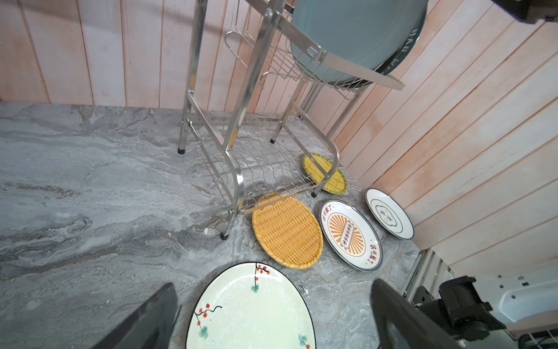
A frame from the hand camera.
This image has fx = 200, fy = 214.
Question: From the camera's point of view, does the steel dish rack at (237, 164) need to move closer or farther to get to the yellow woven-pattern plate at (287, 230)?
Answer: farther

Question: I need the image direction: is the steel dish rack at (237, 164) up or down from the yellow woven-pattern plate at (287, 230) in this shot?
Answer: up

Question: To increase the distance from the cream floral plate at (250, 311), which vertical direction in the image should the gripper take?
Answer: up

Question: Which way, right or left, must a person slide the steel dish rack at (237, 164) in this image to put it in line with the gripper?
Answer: right

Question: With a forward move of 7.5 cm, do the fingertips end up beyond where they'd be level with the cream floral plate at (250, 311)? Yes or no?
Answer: no

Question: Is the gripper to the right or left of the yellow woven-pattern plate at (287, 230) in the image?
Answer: left

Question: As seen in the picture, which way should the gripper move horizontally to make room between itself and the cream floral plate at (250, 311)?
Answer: right

